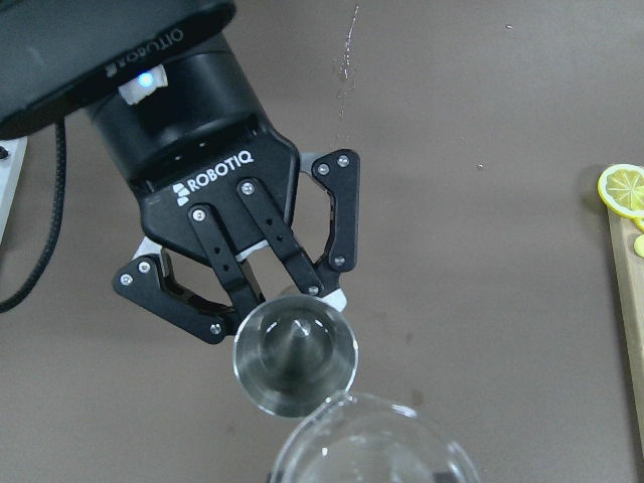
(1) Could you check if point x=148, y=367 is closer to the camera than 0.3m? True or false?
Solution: False.
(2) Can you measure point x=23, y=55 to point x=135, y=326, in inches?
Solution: That's roughly 12.2in.
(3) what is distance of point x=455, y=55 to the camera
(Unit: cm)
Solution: Its depth is about 51.7cm.
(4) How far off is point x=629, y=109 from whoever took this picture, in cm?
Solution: Approximately 51.1cm.
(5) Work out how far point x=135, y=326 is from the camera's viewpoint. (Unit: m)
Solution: 0.402m or so.
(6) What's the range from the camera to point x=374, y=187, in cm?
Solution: About 46.0cm from the camera.
